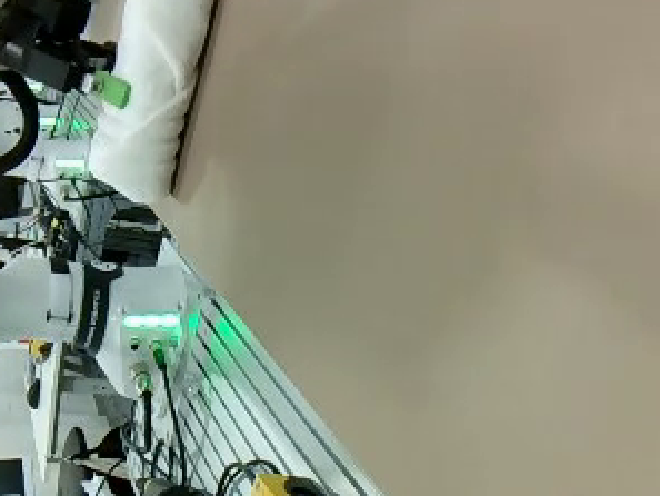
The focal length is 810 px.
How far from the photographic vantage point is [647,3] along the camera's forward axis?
0.252 meters

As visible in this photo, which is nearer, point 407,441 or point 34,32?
point 407,441

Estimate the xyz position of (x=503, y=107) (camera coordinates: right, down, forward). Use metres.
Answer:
(0.070, -0.057, 0.319)

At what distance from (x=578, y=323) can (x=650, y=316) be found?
32 millimetres

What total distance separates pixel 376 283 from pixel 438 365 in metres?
0.067

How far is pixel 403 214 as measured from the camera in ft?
1.233

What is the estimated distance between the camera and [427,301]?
1.142 ft

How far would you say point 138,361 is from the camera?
106.6 centimetres

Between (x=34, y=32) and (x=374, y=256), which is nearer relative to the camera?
(x=374, y=256)

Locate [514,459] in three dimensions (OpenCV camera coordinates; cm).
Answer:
(6.8, 7.6, 28.2)

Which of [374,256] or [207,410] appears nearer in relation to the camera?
[374,256]

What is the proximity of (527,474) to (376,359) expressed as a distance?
0.118 metres

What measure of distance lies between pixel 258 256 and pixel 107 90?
0.923 feet

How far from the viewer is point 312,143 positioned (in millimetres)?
477

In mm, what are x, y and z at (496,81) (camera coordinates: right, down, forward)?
(69, -70, 325)

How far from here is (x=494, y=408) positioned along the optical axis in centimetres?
29.8

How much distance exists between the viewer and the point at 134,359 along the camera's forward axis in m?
1.064

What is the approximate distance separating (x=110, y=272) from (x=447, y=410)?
830 mm

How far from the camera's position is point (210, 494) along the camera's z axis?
0.945 m

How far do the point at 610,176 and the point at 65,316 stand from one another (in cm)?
89.4

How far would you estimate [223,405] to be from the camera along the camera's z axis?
942 millimetres

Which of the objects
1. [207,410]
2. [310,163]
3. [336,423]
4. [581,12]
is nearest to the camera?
[581,12]

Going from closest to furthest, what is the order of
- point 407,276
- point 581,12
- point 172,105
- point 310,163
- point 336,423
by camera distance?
point 581,12
point 407,276
point 336,423
point 310,163
point 172,105
